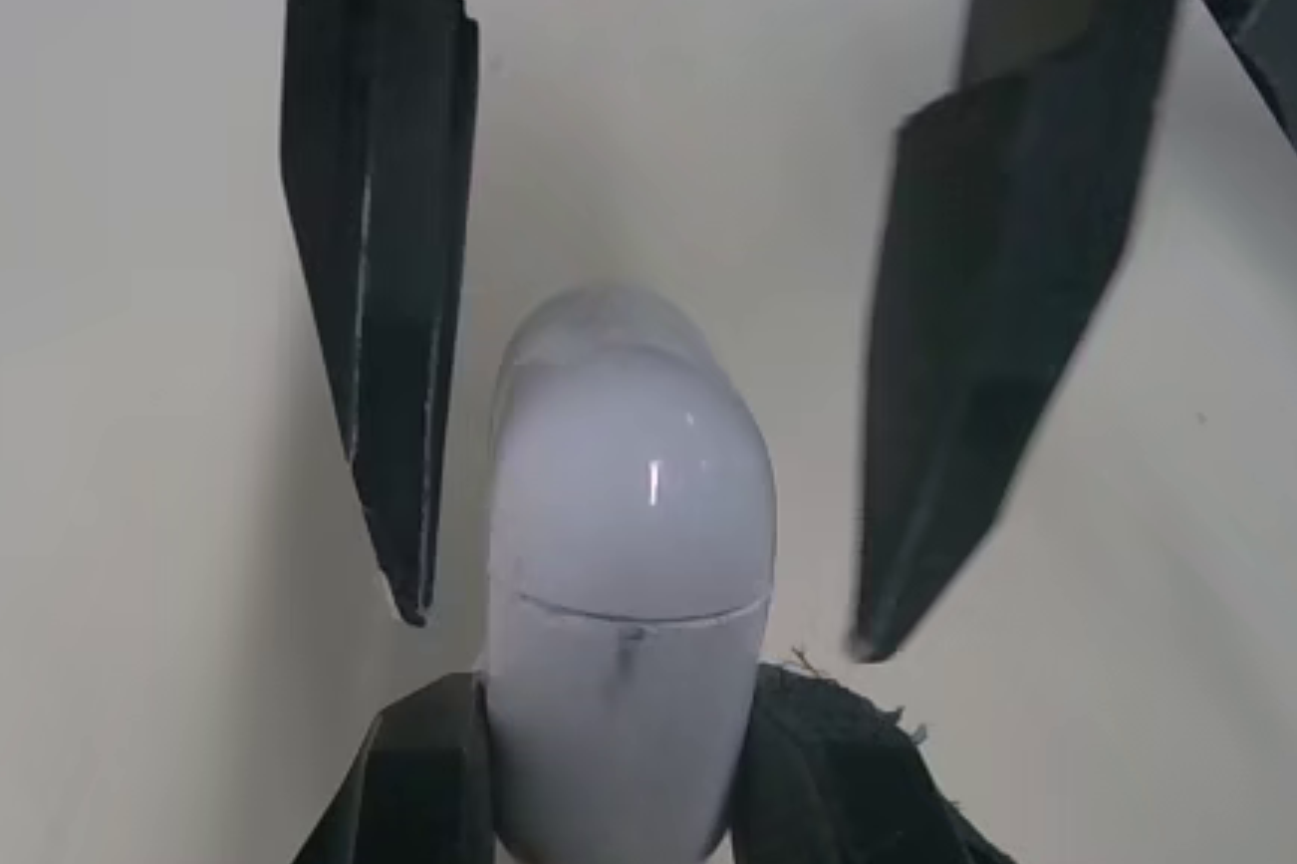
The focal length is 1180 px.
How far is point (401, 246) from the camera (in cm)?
9.8
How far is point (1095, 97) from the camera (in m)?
0.088
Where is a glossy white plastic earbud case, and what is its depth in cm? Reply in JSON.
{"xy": [629, 515], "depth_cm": 7.3}
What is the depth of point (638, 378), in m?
0.075
